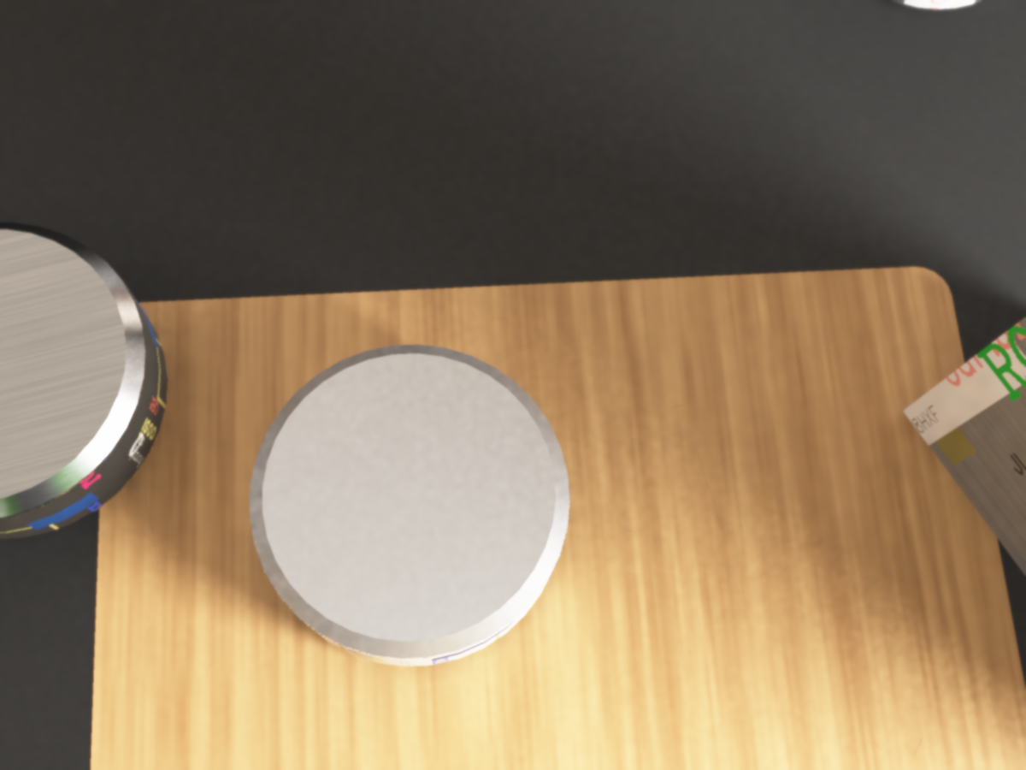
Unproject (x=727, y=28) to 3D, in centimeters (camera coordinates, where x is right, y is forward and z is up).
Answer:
(7.2, 40.0, 12.0)

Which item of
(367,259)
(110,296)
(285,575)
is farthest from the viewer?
(367,259)

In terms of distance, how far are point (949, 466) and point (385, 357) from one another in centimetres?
17.1

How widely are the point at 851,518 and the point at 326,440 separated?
0.512ft

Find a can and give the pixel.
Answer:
[409, 504]

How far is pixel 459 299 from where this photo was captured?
1.205 feet

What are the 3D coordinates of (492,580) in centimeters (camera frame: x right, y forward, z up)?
(-0.5, 30.8, -5.0)

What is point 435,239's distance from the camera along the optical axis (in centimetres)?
37.3

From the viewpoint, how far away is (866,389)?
36.5cm

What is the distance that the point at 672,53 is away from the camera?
1.302 ft

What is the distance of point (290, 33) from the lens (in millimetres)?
392

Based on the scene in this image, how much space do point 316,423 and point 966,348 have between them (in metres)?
0.20

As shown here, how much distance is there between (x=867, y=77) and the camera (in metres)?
0.40

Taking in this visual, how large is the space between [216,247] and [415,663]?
14.3cm

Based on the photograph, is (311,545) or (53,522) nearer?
(311,545)

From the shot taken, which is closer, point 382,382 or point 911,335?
point 382,382

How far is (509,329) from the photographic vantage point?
1.198 feet

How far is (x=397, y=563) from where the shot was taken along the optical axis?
12.11 inches
